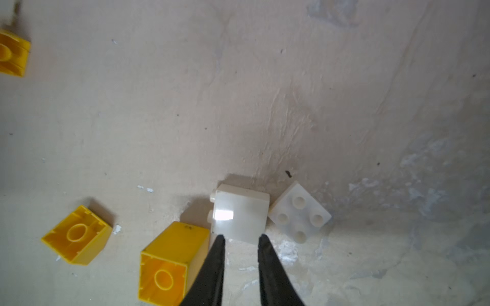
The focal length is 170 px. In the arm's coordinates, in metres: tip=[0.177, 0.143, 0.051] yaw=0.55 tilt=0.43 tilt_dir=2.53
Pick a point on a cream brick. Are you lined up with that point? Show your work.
Cream brick: pixel (241, 214)
Where the gripper would land: (247, 225)
Gap right in the picture ≈ -0.005 m
Gap up in the picture ≈ 0.008 m
Picture right, in the arm's axes = (cos(yaw), sin(yaw)) = (cos(0.55), sin(0.55)) = (0.853, 0.523)
Picture up, in the arm's axes = (-sin(yaw), cos(yaw)) = (-0.523, 0.853)
Move = gap right * picture right + gap up * picture up = -0.005 * (0.853, 0.523) + 0.008 * (-0.523, 0.853) = (-0.008, 0.004) m
Goal = tip + move = (0.177, 0.143) + (-0.008, 0.004) = (0.169, 0.147) m
Distance to move = sqrt((-0.008)^2 + 0.004^2) = 0.009 m
Lined up (within 0.02 m)? 0.009 < 0.02, so yes
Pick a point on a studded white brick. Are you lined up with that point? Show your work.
Studded white brick: pixel (299, 215)
Where the gripper would land: (247, 225)
Gap right in the picture ≈ 0.035 m
Gap up in the picture ≈ 0.008 m
Picture right, in the arm's axes = (cos(yaw), sin(yaw)) = (cos(0.55), sin(0.55)) = (0.853, 0.523)
Picture up, in the arm's axes = (-sin(yaw), cos(yaw)) = (-0.523, 0.853)
Move = gap right * picture right + gap up * picture up = 0.035 * (0.853, 0.523) + 0.008 * (-0.523, 0.853) = (0.026, 0.025) m
Goal = tip + move = (0.177, 0.143) + (0.026, 0.025) = (0.203, 0.168) m
Distance to move = sqrt(0.026^2 + 0.025^2) = 0.036 m
Lined up (within 0.02 m)? 0.036 >= 0.02, so no
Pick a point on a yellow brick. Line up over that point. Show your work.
Yellow brick: pixel (170, 259)
Where the gripper would land: (247, 225)
Gap right in the picture ≈ -0.044 m
Gap up in the picture ≈ -0.011 m
Picture right, in the arm's axes = (cos(yaw), sin(yaw)) = (cos(0.55), sin(0.55)) = (0.853, 0.523)
Picture up, in the arm's axes = (-sin(yaw), cos(yaw)) = (-0.523, 0.853)
Move = gap right * picture right + gap up * picture up = -0.044 * (0.853, 0.523) + (-0.011) * (-0.523, 0.853) = (-0.032, -0.032) m
Goal = tip + move = (0.177, 0.143) + (-0.032, -0.032) = (0.145, 0.111) m
Distance to move = sqrt((-0.032)^2 + (-0.032)^2) = 0.045 m
Lined up before moving (within 0.02 m)? 0.045 >= 0.02, so no
